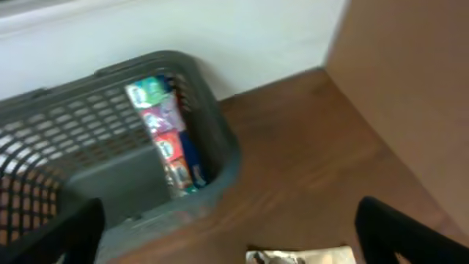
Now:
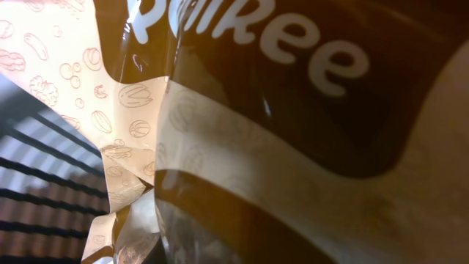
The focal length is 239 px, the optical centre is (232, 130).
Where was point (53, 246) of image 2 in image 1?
[12, 220]
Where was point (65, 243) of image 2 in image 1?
[20, 218]
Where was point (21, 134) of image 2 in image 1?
out of view
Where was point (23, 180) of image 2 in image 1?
out of view
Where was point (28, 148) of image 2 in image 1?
out of view
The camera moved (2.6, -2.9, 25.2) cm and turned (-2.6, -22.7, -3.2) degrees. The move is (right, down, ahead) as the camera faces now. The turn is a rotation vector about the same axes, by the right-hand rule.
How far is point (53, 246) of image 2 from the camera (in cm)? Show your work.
Match in image 1: (12, 220)
Lens distortion: small
Corrected for the turn = (12, 220) rotated by (2.6, 22.7, 3.2) degrees = (144, 182)
Disparity in x = 144 - 53 = 91 px
Pixels from centre = 144 - 232 = -88 px
Depth = (focal length * move right - pixels from centre * move ahead) / disparity = (239 * 2.6 - (-88) * 25.2) / 91 = (621.4 - (-2217.6)) / 91 = 2839 / 91 = 31.2 cm
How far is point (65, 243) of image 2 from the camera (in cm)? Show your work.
Match in image 1: (20, 218)
Lens distortion: small
Corrected for the turn = (20, 218) rotated by (2.6, 22.7, 3.2) degrees = (149, 182)
Disparity in x = 149 - 65 = 84 px
Pixels from centre = 149 - 232 = -83 px
Depth = (focal length * move right - pixels from centre * move ahead) / disparity = (239 * 2.6 - (-83) * 25.2) / 84 = (621.4 - (-2091.6)) / 84 = 2713 / 84 = 32.3 cm
